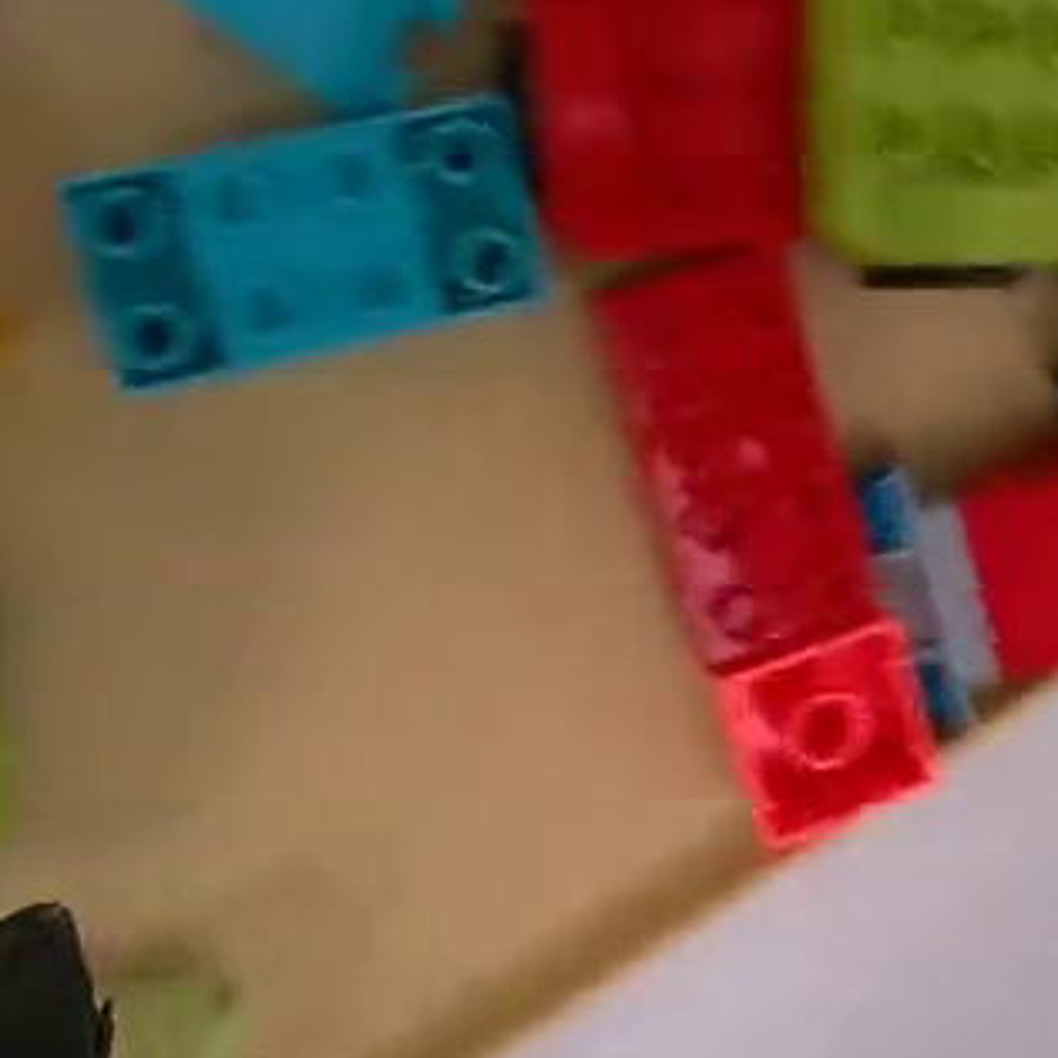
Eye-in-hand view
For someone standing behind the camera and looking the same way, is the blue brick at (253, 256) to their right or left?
left
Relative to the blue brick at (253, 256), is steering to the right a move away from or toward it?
away from
